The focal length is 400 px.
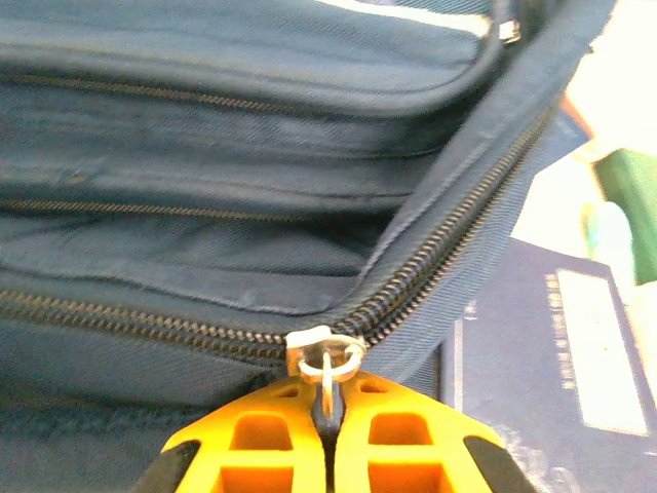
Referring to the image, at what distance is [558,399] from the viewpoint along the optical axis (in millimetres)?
222

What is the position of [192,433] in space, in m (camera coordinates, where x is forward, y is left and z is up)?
(0.066, 0.022, -0.031)

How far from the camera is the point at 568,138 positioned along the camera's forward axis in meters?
0.325

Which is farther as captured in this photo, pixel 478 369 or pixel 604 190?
pixel 604 190

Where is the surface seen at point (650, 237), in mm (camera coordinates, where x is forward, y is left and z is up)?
(299, -247, 5)

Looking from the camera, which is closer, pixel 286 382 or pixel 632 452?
pixel 286 382

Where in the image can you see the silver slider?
[324, 354]

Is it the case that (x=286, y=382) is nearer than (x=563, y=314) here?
Yes

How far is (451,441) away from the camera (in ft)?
0.202

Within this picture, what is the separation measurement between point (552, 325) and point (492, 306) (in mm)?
43

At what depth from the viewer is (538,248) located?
26.9 cm

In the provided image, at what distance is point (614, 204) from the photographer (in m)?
0.311

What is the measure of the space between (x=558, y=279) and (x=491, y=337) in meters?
0.075

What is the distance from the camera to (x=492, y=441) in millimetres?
61

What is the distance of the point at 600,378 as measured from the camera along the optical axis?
0.234 metres

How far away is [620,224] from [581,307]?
0.091 meters

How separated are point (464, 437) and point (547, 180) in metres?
0.310

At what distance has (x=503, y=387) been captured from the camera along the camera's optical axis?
0.217 meters
